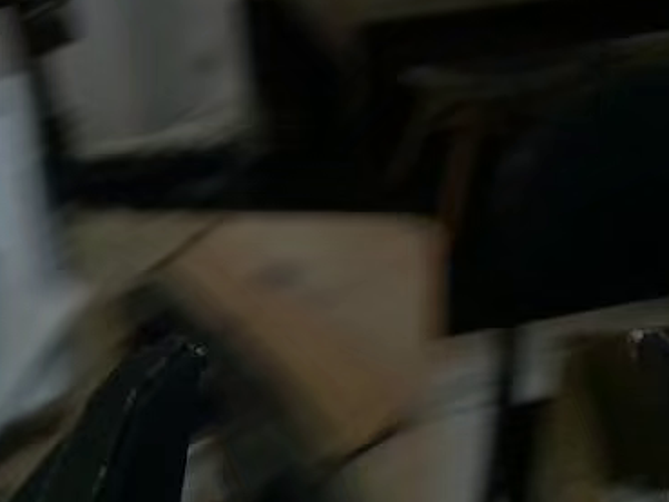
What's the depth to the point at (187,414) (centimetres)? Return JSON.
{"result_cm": 9.9}

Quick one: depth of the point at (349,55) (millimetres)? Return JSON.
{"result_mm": 894}

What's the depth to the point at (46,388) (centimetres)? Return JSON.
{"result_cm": 32.2}

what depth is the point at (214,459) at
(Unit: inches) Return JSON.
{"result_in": 10.8}

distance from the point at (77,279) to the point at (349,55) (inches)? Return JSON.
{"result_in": 22.5}

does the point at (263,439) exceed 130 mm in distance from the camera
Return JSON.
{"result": true}

